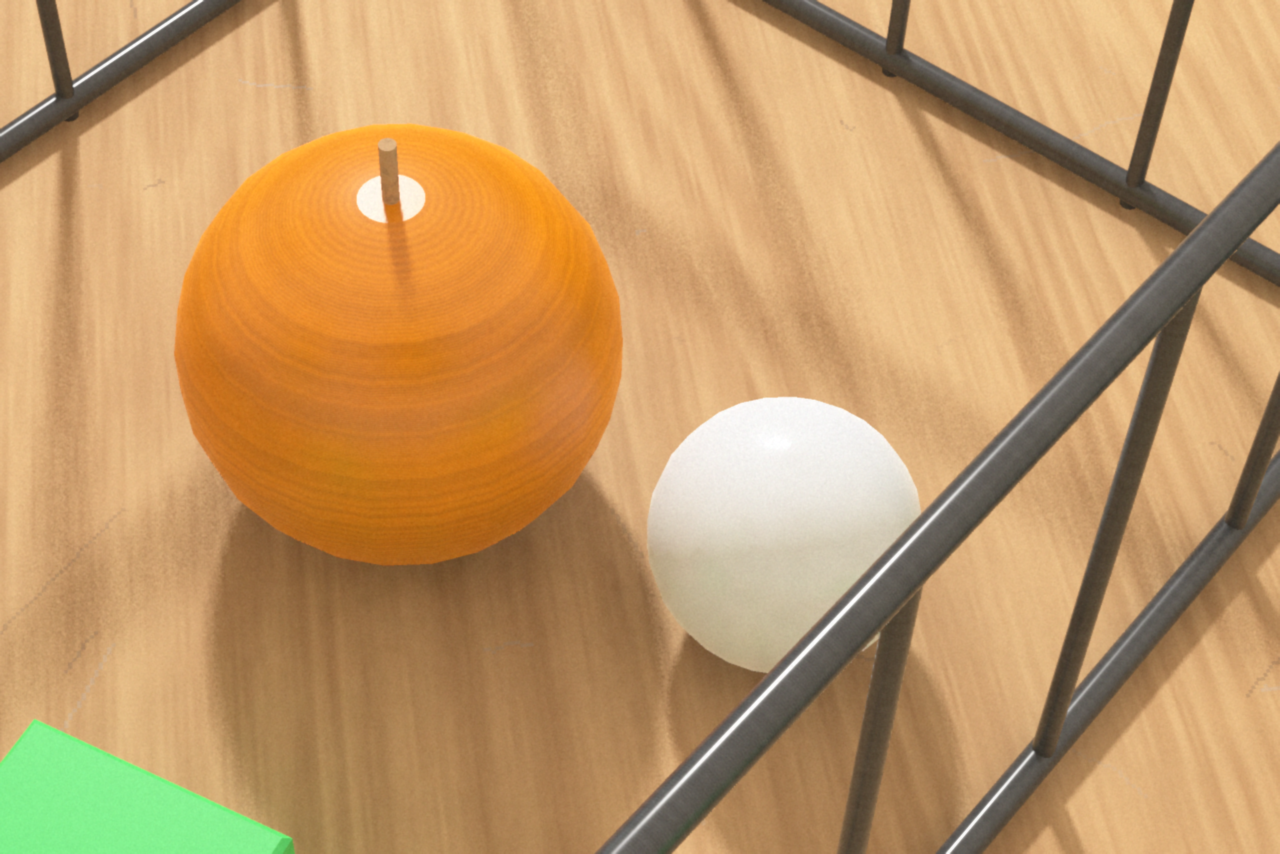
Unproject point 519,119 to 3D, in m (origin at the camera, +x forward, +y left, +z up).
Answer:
(0.420, 0.022, 0.055)

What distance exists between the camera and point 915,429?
0.377 m

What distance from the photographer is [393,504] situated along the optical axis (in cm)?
32.2

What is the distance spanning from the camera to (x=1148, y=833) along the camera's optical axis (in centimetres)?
33.2

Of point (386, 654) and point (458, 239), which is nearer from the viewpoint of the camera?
point (458, 239)

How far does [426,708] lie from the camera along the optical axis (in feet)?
1.119

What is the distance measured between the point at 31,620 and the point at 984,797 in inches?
5.58

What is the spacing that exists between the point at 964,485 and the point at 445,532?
114 mm

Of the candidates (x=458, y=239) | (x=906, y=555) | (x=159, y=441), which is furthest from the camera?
(x=159, y=441)

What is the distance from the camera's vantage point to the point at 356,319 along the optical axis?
314mm

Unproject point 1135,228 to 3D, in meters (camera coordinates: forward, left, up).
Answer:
(0.408, -0.086, 0.034)

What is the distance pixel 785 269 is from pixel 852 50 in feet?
0.182

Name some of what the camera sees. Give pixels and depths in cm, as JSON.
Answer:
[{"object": "ball", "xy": [772, 523], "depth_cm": 31.9}]

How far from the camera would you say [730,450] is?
1.066 feet

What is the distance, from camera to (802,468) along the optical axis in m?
0.321

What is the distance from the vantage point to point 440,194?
324mm

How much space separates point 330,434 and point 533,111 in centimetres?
12.2

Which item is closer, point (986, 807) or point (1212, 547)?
point (986, 807)
